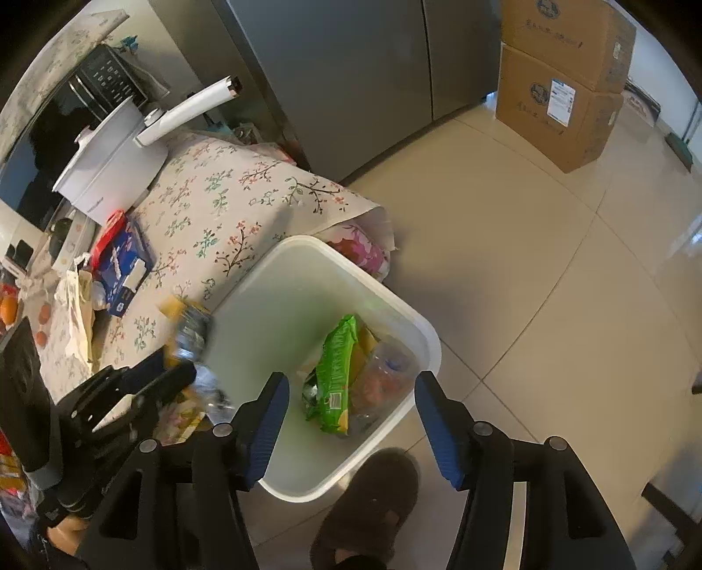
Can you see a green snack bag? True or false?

true

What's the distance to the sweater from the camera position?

not in the image

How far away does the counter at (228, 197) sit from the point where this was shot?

roughly 0.278 m

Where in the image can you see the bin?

(307, 246)

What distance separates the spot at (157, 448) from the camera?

roughly 0.061 m

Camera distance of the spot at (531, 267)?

roughly 0.487 m

